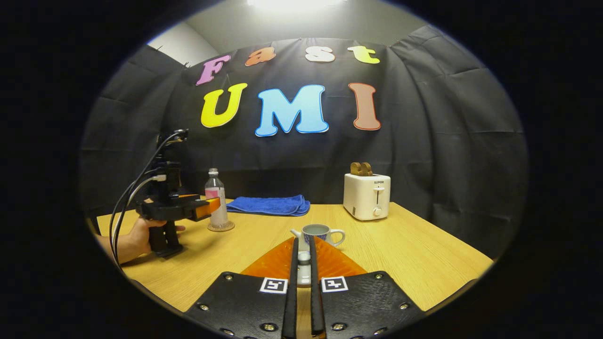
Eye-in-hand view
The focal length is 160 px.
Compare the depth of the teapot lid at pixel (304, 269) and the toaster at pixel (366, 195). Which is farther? the toaster
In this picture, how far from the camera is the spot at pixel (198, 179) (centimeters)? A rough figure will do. 75 cm
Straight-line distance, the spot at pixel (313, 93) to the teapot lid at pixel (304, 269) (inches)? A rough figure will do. 31 in
